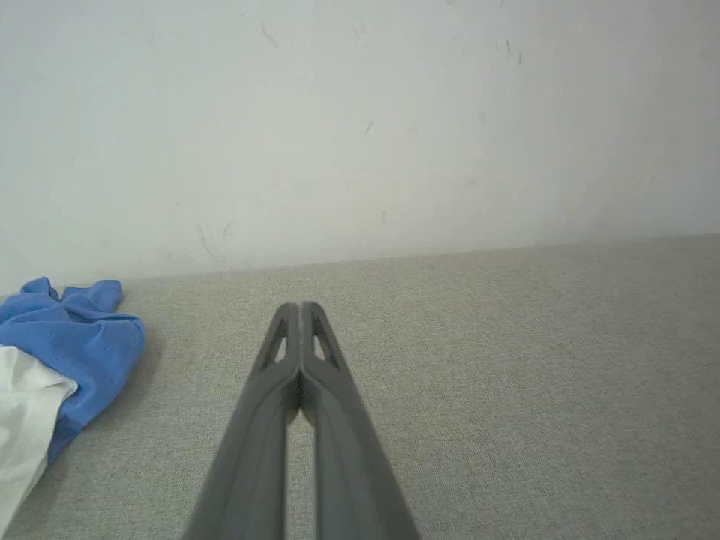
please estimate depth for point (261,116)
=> 44.1 centimetres
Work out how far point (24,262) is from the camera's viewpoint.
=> 48.3 centimetres
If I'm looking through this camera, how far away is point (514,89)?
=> 48.3 centimetres
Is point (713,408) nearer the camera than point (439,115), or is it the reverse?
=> Point (713,408)
